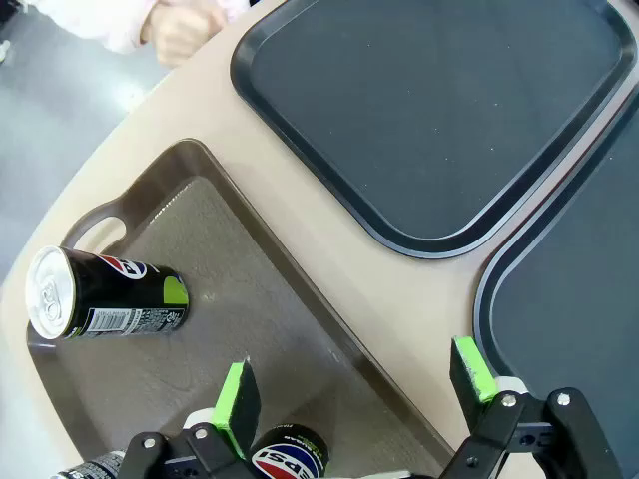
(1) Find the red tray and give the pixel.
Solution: Red tray not found
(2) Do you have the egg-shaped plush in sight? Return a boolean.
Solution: False
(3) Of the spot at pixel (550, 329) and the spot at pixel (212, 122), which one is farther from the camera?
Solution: The spot at pixel (212, 122)
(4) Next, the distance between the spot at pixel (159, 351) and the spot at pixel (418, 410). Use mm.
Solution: 203 mm
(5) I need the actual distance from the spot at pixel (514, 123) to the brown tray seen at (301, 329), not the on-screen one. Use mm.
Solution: 222 mm
